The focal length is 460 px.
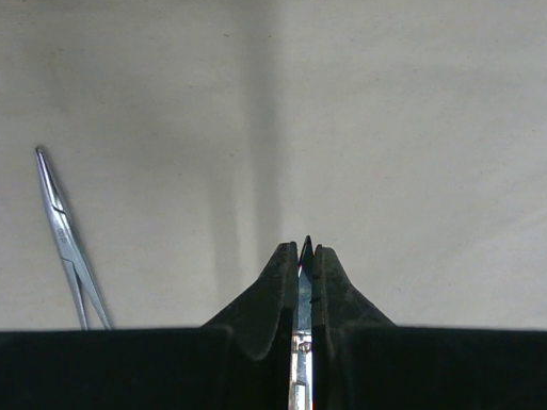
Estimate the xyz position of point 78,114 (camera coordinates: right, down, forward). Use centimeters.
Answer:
(-6.6, -3.1, 16.1)

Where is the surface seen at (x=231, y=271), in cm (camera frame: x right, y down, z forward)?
(-1.7, 2.8, 20.1)

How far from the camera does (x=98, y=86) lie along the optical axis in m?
0.157

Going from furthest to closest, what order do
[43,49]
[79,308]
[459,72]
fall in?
[79,308] → [459,72] → [43,49]

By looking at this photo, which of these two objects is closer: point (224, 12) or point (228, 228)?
point (224, 12)

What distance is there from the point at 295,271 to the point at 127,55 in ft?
0.301

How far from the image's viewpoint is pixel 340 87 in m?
0.169

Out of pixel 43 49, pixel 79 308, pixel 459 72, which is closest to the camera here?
pixel 43 49

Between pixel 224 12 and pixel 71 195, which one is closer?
pixel 224 12

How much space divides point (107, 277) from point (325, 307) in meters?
0.128

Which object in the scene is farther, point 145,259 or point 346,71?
point 145,259

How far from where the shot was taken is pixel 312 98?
0.169m

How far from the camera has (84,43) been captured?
150 mm

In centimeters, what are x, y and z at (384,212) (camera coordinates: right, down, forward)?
(4.9, 0.3, 19.8)

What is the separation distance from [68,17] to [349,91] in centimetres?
9.6

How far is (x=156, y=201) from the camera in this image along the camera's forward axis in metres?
0.180

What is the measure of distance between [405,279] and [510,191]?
0.064 meters

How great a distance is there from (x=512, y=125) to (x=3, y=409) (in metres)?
0.201

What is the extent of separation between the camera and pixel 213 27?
6.03 inches

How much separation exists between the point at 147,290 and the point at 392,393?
0.180 m

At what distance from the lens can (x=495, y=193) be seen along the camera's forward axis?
202 millimetres

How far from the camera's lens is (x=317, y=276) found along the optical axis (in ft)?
0.369

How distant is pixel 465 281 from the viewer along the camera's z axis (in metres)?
0.225
